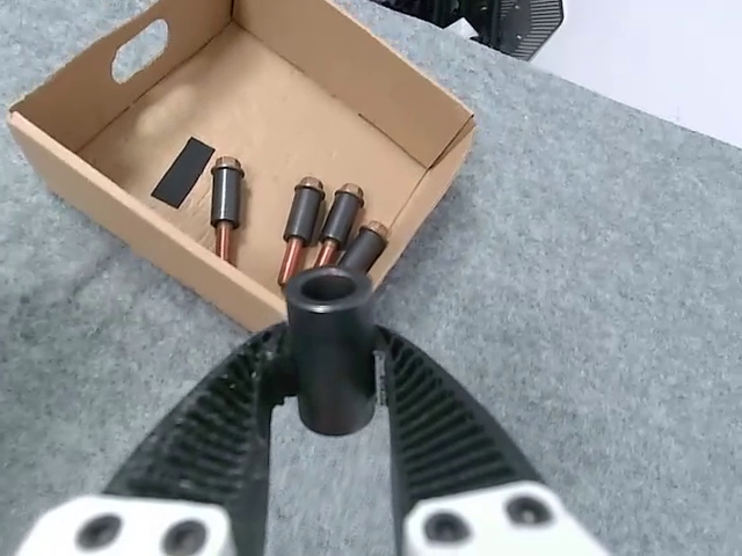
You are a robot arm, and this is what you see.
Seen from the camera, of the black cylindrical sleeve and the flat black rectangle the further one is the flat black rectangle.
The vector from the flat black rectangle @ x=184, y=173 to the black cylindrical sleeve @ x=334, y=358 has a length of 10 inches.
